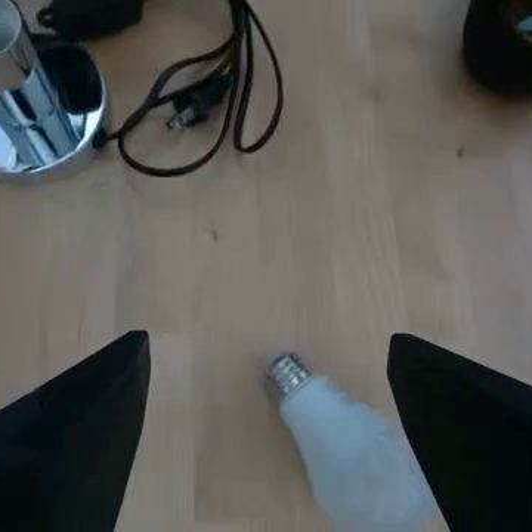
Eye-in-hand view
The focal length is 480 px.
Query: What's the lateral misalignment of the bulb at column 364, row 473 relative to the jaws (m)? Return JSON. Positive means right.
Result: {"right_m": 0.052}
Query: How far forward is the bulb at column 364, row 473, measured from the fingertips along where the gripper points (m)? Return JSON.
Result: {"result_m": 0.072}
